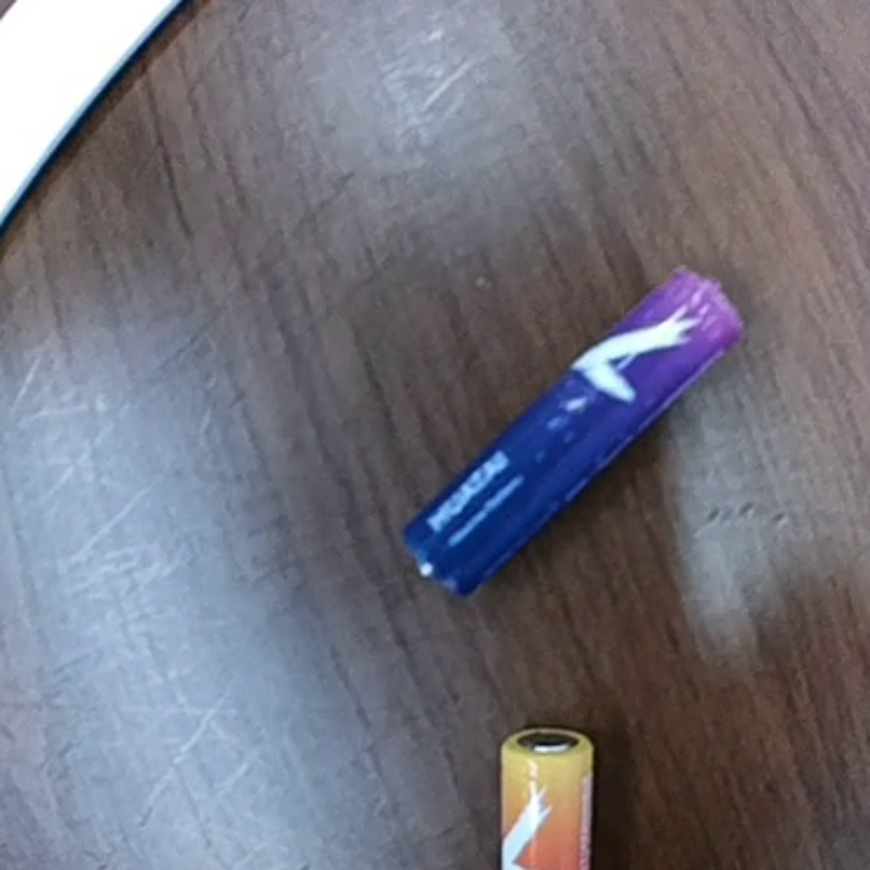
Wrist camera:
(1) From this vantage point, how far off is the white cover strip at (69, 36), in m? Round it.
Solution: 0.09 meters
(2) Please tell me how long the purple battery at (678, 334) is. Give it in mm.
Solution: 43 millimeters
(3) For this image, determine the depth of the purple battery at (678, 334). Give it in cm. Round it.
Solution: 8 centimeters
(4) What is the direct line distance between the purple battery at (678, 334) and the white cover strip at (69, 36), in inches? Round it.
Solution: 4 inches
